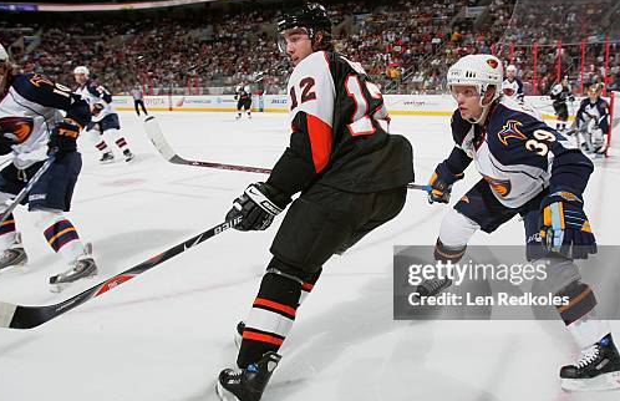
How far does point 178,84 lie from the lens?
19.6 metres

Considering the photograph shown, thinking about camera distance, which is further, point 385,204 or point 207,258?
point 207,258

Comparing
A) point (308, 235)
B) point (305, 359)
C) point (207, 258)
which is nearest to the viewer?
point (308, 235)

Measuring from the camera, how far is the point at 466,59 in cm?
214

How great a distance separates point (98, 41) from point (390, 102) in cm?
2243

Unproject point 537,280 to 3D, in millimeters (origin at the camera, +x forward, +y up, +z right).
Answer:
(2210, -348, 985)

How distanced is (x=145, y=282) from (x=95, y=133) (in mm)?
5032

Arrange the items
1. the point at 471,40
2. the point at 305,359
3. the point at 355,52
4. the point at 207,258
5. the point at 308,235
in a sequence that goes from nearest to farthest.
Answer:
1. the point at 308,235
2. the point at 305,359
3. the point at 207,258
4. the point at 471,40
5. the point at 355,52

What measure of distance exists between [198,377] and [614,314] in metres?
1.93

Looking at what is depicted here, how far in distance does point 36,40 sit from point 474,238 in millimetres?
32956

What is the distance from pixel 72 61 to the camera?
96.3ft

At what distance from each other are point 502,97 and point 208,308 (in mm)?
1699

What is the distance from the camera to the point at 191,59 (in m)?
27.8

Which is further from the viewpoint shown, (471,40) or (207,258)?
(471,40)

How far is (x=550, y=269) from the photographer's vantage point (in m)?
1.85

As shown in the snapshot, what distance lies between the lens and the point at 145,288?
9.41 feet

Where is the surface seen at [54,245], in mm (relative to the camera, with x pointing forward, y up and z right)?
(2922, -253, -1424)

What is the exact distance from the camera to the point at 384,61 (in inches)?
752

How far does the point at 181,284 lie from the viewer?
291 centimetres

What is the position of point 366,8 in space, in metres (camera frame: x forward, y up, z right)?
(25.65, 9.58, 2.83)

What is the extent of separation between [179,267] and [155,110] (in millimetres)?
17134

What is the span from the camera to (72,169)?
10.0 ft
